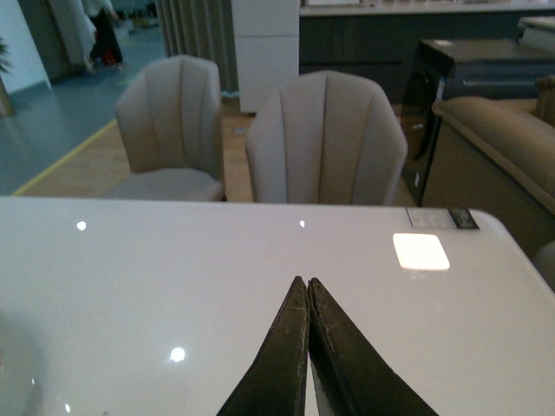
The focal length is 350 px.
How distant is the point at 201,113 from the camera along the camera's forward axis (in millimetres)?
1292

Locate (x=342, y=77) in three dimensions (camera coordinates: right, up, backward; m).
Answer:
(0.187, 0.387, -0.988)

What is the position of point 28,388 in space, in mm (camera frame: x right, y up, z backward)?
(-316, -224, -434)

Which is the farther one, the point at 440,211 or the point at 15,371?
the point at 440,211

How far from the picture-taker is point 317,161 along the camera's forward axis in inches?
41.27

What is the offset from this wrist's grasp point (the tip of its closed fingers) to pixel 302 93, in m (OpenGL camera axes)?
(0.062, 0.364, -0.889)

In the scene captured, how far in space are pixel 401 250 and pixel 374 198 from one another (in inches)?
13.18

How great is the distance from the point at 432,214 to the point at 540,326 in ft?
1.137

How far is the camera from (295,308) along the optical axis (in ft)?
0.276

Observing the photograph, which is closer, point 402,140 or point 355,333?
point 355,333

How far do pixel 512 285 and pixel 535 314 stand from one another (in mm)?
63

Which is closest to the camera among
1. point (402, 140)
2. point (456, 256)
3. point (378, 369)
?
point (378, 369)

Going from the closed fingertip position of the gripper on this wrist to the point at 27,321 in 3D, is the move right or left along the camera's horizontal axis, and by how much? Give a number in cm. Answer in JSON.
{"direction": "left", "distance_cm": 40.2}

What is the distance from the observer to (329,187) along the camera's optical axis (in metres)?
1.071

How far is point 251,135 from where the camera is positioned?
971 mm

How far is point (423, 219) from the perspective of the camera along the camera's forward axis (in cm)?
80.3

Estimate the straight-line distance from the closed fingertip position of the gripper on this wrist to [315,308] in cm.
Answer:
1.6

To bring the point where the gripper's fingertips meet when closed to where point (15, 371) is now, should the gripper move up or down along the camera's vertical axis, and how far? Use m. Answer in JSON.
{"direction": "down", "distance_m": 0.178}

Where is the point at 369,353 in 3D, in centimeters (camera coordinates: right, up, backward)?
(1.9, -2.9, -7.1)

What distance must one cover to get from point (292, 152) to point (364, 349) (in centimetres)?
97.5

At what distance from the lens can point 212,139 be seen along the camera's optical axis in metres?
1.324

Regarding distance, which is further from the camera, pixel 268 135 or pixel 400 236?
pixel 268 135

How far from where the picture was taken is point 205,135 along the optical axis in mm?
1326

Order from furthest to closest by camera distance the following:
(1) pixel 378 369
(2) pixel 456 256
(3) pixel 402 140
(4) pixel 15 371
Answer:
(3) pixel 402 140 > (2) pixel 456 256 > (4) pixel 15 371 > (1) pixel 378 369

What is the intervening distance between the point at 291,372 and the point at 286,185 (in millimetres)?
1003

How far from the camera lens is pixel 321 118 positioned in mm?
1011
